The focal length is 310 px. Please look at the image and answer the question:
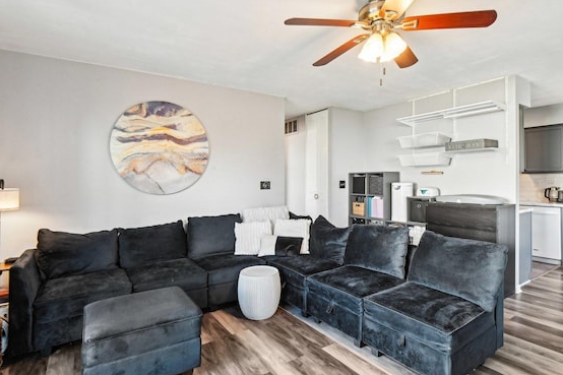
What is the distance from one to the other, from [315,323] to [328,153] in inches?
120

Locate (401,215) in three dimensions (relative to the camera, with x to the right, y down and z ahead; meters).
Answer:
(1.81, 0.43, 4.69)

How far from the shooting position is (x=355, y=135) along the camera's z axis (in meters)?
5.62

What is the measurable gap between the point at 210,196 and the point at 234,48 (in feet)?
6.28

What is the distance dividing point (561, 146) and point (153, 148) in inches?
237

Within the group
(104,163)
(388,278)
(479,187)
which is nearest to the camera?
(388,278)

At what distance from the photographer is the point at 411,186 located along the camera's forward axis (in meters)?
4.72

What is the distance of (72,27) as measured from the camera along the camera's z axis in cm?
252

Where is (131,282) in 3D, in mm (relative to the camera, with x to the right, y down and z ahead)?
(-1366, 859, 2854)

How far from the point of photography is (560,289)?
152 inches

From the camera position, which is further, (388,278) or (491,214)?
(491,214)

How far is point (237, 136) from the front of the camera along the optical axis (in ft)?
14.1

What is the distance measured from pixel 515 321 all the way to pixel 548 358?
2.15ft

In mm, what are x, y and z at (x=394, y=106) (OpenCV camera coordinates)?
(1880, -1352, 5148)

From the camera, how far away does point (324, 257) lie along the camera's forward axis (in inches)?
135

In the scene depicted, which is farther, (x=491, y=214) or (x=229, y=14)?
(x=491, y=214)

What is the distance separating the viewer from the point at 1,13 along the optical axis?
2298 mm

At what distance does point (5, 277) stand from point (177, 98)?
8.25ft

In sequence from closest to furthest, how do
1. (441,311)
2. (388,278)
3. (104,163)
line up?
(441,311), (388,278), (104,163)

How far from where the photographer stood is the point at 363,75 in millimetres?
3695

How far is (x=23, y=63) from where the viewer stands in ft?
9.90

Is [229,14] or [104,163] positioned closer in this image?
[229,14]

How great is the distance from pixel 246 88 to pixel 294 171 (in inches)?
92.9
